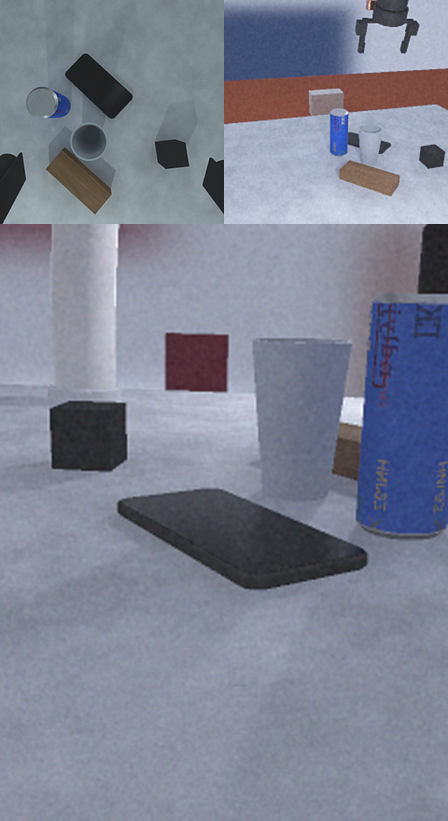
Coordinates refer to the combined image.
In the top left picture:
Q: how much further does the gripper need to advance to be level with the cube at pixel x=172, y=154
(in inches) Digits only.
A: 8.6
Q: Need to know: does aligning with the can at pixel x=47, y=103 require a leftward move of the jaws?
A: Yes.
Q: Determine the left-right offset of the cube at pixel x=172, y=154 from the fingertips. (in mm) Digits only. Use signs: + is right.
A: 143
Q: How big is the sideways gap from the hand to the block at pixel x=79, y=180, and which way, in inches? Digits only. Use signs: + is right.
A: -1.7
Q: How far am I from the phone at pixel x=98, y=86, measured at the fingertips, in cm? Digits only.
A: 31.3
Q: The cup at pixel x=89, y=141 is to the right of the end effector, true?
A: No.
